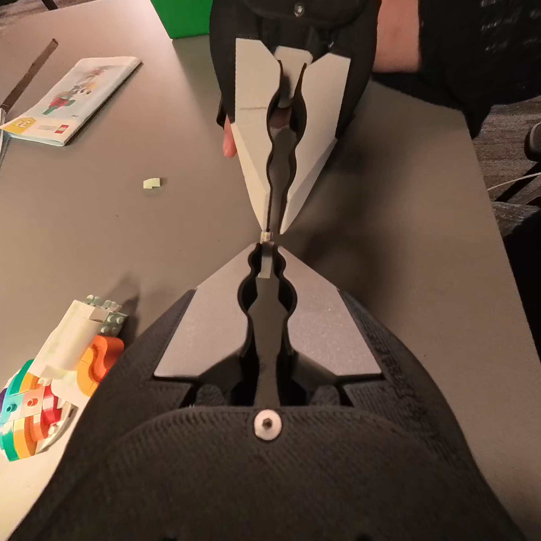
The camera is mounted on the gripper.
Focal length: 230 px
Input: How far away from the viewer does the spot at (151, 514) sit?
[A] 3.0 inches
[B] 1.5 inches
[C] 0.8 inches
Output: [B] 1.5 inches
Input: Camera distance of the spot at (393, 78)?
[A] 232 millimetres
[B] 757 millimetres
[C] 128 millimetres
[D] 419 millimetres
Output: [A] 232 millimetres
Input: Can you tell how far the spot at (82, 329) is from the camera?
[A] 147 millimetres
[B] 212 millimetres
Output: [A] 147 millimetres
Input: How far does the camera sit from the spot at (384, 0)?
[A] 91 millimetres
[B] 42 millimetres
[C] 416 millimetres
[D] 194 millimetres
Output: [D] 194 millimetres
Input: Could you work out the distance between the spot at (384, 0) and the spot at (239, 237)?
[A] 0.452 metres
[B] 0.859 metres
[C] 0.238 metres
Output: [C] 0.238 metres
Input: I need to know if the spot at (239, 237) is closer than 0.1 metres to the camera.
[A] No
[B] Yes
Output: [A] No
